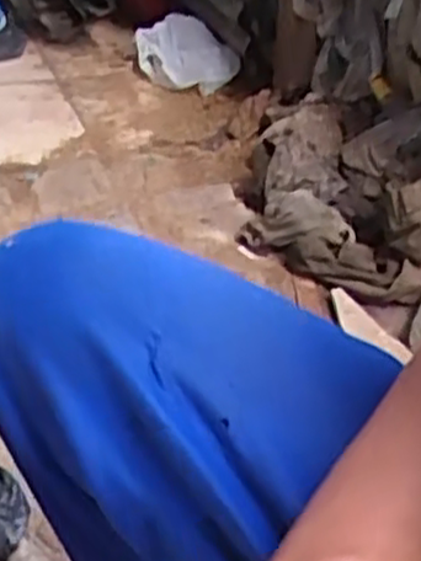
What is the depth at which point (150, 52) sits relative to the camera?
1.847 meters

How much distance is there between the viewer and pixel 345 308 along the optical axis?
1.131m

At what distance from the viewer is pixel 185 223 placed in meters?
1.322

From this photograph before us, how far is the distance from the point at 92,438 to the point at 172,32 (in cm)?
158.7

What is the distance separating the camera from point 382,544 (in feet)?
1.015

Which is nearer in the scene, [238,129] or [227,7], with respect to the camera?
[238,129]

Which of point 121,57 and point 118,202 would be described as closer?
point 118,202

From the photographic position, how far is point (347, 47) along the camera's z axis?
1.554 metres

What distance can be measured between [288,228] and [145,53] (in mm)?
802

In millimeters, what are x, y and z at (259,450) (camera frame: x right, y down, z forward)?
(22, 78, 405)

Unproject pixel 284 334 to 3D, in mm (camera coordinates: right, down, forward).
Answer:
(38, 27, 449)

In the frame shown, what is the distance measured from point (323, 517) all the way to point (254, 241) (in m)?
0.952

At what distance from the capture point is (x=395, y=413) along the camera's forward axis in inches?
14.53

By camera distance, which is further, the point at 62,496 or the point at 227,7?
the point at 227,7

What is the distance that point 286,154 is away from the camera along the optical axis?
1.316 meters

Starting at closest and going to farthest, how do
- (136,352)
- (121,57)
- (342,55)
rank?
(136,352), (342,55), (121,57)

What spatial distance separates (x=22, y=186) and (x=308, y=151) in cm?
46.2

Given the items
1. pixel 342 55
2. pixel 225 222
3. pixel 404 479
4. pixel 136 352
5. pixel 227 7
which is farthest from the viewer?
pixel 227 7

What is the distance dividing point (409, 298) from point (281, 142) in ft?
1.156

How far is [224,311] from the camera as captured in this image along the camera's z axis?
44.3 cm

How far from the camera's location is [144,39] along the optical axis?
1.848 meters

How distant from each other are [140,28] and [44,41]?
24.6cm

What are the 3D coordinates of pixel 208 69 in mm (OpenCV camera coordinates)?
(-3, -447, 1872)
